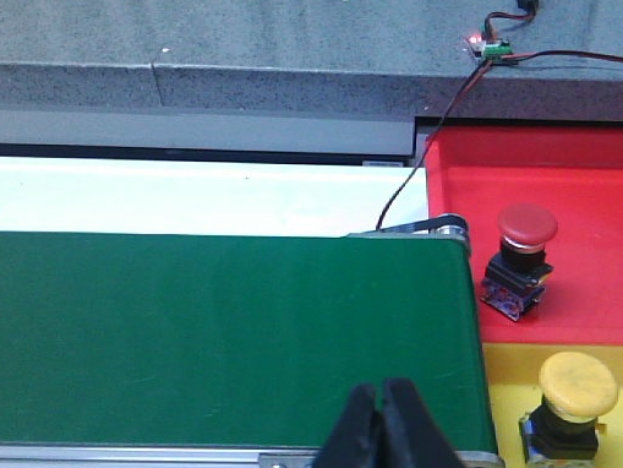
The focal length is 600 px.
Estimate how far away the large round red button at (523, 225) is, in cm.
37.6
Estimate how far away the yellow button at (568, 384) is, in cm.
28.8
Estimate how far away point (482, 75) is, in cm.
49.7
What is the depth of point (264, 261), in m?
0.368
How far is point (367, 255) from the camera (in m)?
0.373
